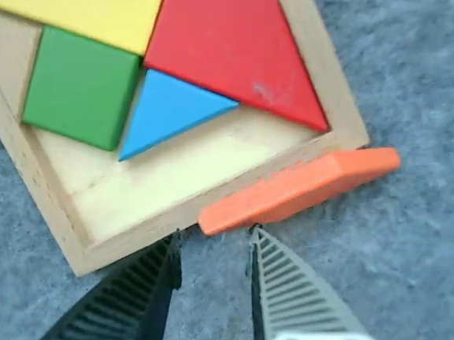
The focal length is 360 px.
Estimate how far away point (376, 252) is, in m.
0.137
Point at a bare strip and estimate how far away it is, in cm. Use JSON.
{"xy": [163, 177], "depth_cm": 13.9}
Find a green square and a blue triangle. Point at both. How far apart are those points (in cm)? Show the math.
Green square: pixel (79, 87), depth ≈ 12.9 cm
Blue triangle: pixel (166, 110), depth ≈ 12.7 cm
Gap across the image ≈ 3.2 cm
Depth gap = 12.9 - 12.7 = 0.2 cm
Distance = √(gap across the image² + depth gap²) = √(3.2² + 0.2²) = 3.2 cm
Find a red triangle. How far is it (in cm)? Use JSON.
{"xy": [237, 51], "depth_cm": 12.1}
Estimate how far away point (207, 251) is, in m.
0.145
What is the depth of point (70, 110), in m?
0.130
